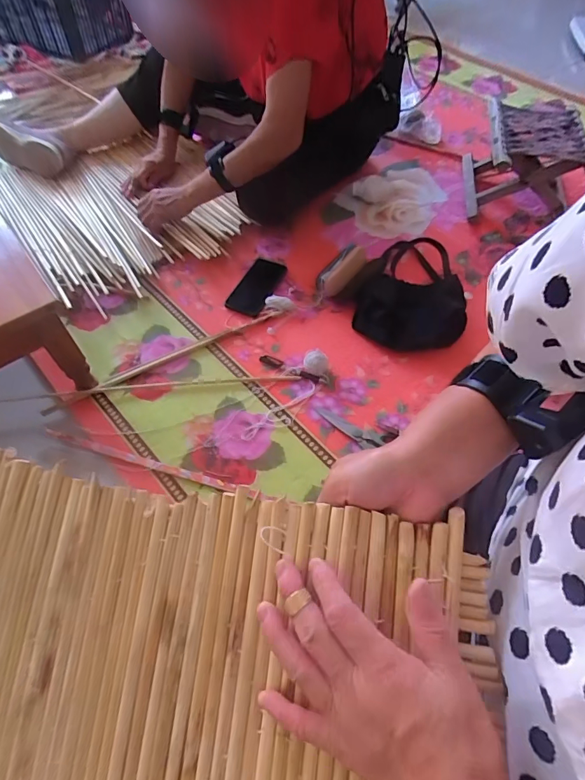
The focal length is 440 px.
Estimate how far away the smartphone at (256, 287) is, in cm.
94.0
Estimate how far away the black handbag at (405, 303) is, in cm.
91.5
